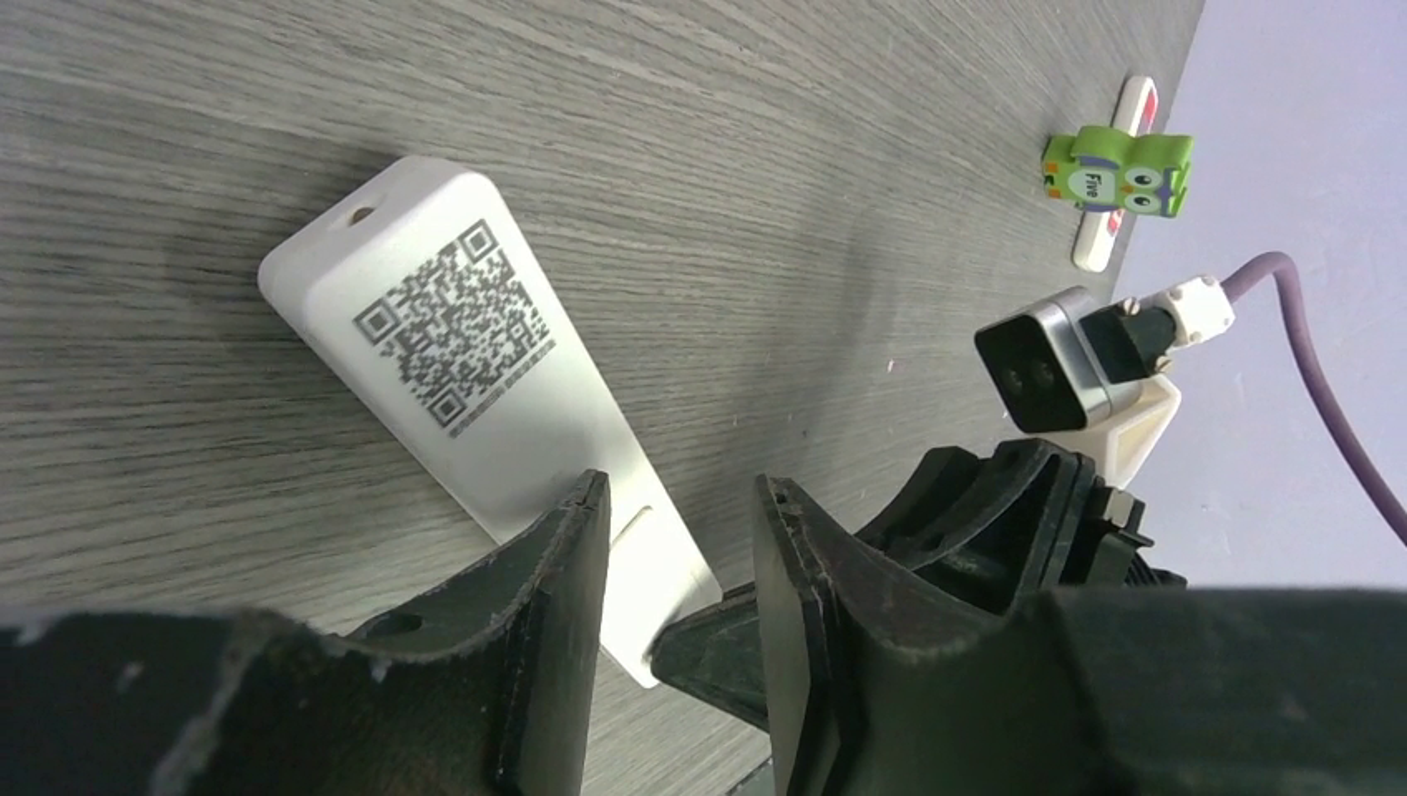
Width of the QR label at <457, 324> please. Roughly is fine.
25 mm
